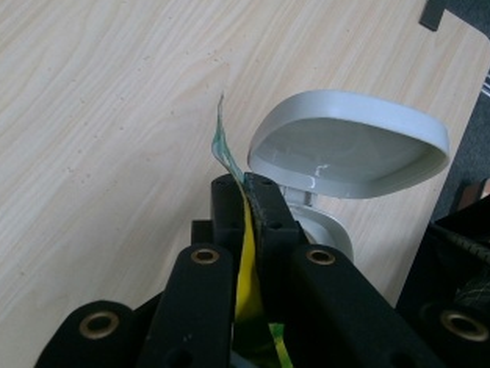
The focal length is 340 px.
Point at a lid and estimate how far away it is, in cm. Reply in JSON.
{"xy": [346, 144], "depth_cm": 15.1}
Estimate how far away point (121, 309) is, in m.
0.058
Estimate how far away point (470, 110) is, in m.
0.349
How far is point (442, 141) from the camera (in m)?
0.122
